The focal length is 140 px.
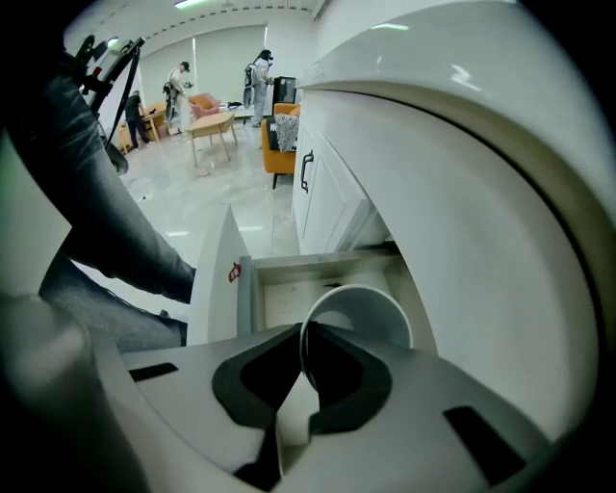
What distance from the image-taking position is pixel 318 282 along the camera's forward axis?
225mm

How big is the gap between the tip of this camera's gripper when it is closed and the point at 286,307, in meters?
0.10

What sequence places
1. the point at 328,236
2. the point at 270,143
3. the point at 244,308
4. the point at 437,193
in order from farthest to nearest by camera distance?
the point at 270,143 > the point at 328,236 > the point at 244,308 > the point at 437,193

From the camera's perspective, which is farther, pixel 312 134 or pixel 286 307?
pixel 312 134

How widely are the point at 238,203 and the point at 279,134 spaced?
585 mm

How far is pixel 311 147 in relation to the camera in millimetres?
366

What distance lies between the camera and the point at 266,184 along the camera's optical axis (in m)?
1.18

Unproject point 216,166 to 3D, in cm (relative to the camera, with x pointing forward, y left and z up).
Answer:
(129.6, 102.0, 94.4)

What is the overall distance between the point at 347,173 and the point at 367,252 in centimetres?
11.5

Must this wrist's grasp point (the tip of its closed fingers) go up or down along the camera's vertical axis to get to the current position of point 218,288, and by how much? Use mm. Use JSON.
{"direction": "up", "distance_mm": 26}

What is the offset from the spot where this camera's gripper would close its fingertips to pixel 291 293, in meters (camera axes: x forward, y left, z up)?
(0.106, 0.019, -0.010)

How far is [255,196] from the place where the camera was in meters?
1.08

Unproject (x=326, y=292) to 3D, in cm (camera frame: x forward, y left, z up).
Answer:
(21.9, -2.9, -6.4)

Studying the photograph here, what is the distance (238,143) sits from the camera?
5.403 ft

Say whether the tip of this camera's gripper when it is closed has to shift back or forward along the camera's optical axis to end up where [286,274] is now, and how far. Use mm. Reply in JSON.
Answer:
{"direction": "forward", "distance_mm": 88}

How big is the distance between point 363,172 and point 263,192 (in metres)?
1.14

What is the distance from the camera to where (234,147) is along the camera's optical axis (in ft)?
5.16

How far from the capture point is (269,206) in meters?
1.04

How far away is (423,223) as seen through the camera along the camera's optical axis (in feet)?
0.27

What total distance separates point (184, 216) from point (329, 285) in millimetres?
1271

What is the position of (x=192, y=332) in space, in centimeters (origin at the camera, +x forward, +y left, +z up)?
(6.6, 7.0, -4.9)

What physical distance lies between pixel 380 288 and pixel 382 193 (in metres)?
0.17

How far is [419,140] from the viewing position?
6.9cm

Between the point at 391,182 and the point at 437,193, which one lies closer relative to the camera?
the point at 437,193

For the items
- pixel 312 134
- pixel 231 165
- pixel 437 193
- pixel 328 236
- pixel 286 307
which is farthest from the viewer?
pixel 231 165

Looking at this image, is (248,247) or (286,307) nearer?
(286,307)

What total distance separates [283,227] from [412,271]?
0.91 meters
